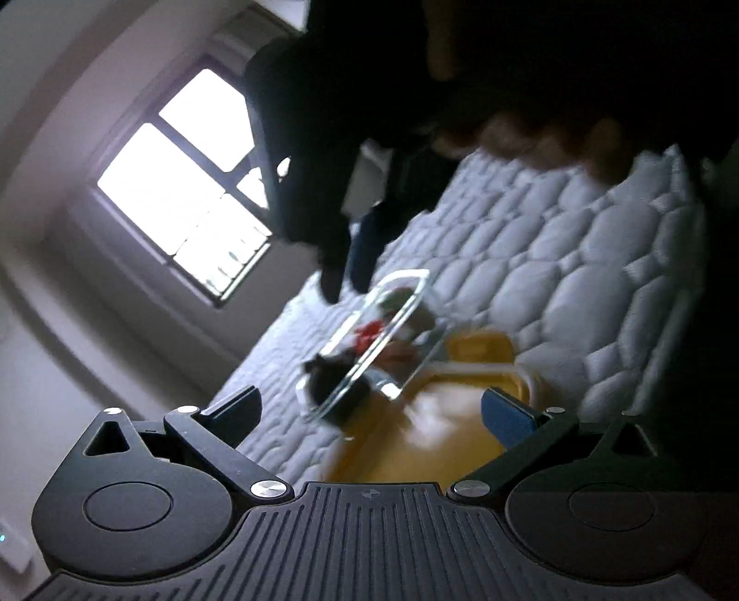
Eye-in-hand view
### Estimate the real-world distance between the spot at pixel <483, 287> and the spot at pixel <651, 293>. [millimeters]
172 millimeters.

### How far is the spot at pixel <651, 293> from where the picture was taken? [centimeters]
15.5 centimeters.

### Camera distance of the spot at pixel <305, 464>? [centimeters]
34.5 centimeters.

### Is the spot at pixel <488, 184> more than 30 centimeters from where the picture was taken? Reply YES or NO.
YES.

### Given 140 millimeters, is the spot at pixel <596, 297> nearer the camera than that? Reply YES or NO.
NO.

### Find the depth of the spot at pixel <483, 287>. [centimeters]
31.5 centimeters.

